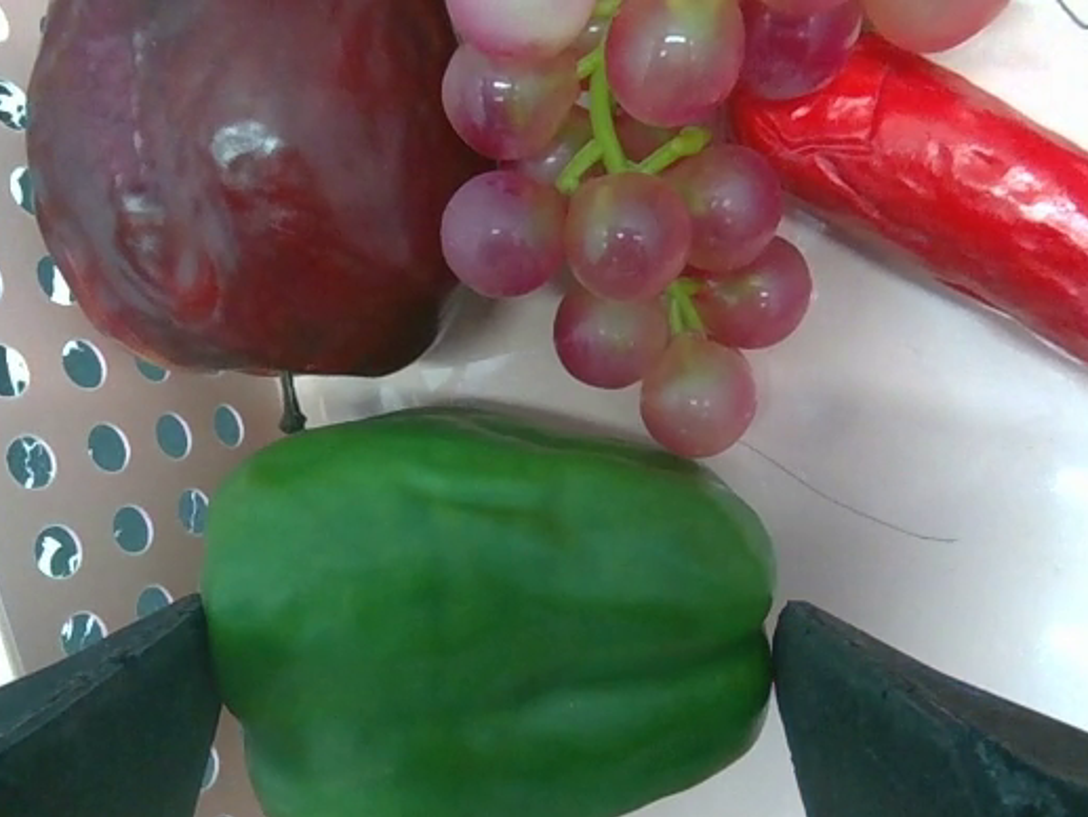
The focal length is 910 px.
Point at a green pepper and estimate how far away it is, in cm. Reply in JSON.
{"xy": [487, 588], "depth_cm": 12.1}
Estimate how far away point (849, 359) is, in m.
0.161
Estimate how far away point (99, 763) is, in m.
0.105
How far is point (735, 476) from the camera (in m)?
0.173
